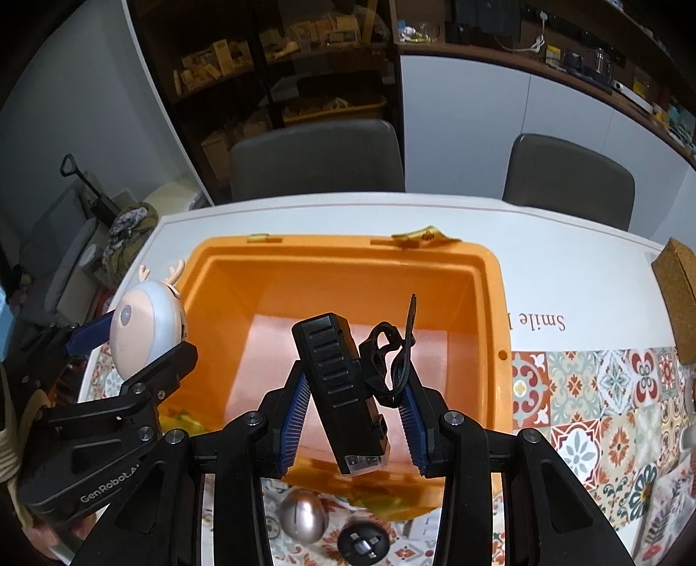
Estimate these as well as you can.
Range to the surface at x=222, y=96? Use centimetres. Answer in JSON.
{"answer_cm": 86.0}
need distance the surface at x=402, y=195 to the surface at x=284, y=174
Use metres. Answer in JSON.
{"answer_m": 0.252}
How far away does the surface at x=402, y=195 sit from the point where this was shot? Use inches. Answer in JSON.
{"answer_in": 18.6}
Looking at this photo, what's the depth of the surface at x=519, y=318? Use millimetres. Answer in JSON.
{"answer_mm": 317}
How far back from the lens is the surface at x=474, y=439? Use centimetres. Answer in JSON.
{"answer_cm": 6.3}
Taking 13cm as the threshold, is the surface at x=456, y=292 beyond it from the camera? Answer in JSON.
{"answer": true}
